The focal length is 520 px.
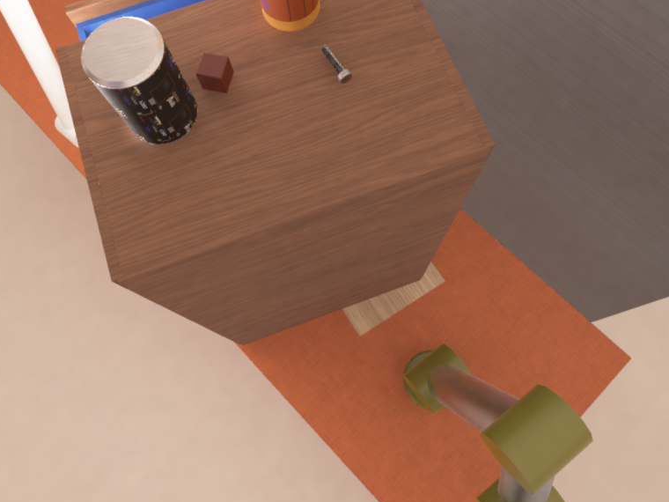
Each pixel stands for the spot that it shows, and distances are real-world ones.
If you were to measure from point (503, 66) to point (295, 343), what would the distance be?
71.2 centimetres

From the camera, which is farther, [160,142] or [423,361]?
[423,361]

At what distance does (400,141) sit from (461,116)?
0.07 meters

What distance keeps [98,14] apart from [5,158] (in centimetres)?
159.2

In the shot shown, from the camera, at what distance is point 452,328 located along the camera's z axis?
1071mm

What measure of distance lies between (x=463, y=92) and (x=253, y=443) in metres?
1.36

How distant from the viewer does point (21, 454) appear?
5.326 ft

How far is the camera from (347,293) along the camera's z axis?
958 mm

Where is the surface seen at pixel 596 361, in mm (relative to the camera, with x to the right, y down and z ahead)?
(528, 223, 1042)

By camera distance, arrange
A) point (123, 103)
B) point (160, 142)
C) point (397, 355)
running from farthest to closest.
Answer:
point (397, 355) → point (160, 142) → point (123, 103)

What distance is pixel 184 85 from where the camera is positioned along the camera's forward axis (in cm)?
50.9

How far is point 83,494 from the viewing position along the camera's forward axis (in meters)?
1.58

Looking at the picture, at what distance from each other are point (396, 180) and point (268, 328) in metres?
0.56

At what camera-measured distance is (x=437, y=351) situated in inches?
37.37

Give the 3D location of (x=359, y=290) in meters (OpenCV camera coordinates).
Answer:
(0.047, 0.074, 0.969)

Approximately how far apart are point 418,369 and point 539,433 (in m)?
0.35

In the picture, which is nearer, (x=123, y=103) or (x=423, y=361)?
(x=123, y=103)

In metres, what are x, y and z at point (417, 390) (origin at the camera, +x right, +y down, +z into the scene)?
(0.148, 0.249, 0.920)

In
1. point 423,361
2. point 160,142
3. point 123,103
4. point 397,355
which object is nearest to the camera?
point 123,103

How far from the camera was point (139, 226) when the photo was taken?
1.710 feet

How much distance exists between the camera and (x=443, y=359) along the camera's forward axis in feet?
3.05

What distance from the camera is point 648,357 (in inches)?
64.44
